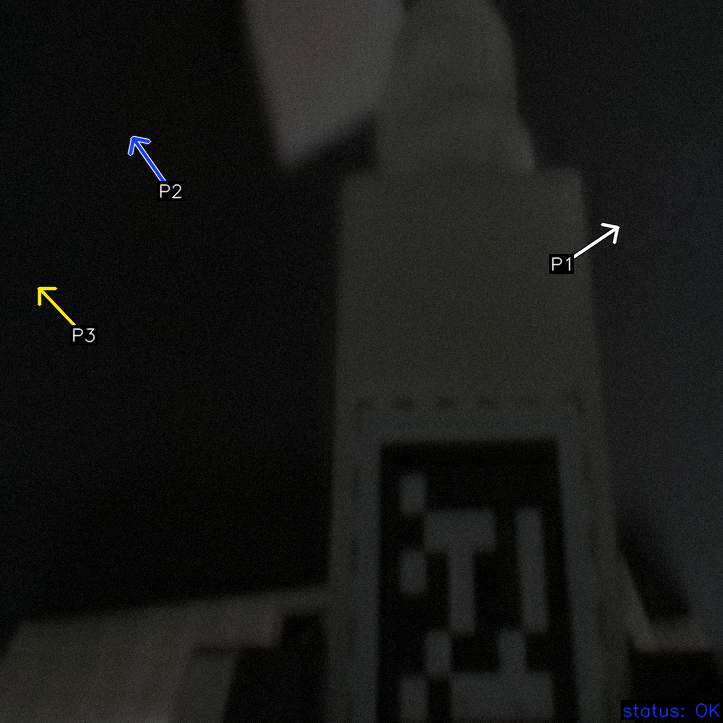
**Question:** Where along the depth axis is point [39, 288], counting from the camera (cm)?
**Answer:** 19.3

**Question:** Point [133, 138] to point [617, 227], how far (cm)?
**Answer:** 12.1

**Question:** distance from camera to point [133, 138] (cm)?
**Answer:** 18.6

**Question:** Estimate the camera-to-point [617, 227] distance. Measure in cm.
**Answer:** 18.4

